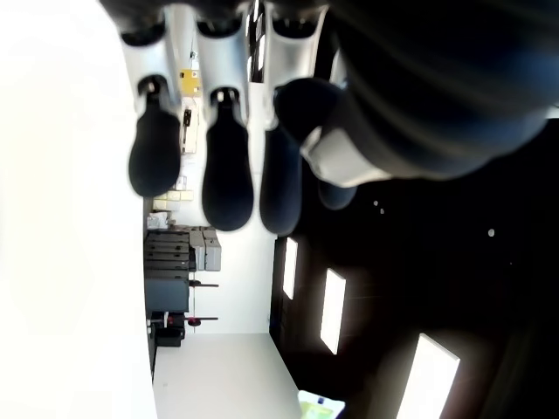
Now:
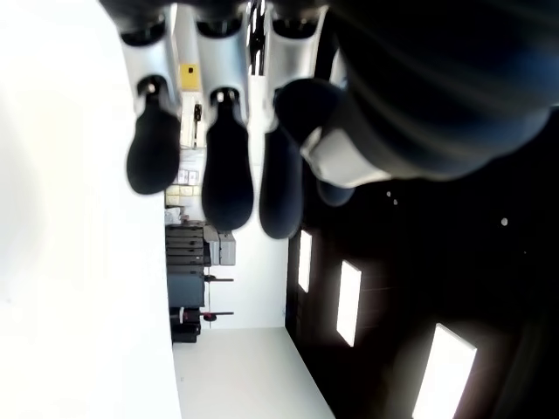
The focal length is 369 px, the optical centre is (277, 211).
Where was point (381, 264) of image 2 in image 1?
[366, 273]
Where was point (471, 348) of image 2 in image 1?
[454, 359]
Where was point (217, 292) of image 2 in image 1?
[202, 298]
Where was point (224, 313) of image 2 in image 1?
[209, 319]
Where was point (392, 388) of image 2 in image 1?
[376, 396]
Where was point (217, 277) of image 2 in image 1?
[202, 282]
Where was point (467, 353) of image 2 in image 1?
[450, 363]
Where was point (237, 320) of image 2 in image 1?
[221, 326]
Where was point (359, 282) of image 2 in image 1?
[344, 290]
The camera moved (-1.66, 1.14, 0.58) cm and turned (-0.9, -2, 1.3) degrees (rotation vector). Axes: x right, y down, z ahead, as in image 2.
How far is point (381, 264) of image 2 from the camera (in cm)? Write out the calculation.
Match in image 1: (366, 273)
Lens distortion: small
Without the rotation = (366, 273) rotated by (0.9, 2, -1.3) degrees = (381, 265)
Parallax in y = 265 − 264 = 1 px, too small to triangulate
Depth by eye ≈ 413.1 cm
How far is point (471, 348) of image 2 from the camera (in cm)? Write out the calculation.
Match in image 1: (454, 359)
Lens distortion: too large to triangulate
Depth by eye ≈ 221.1 cm
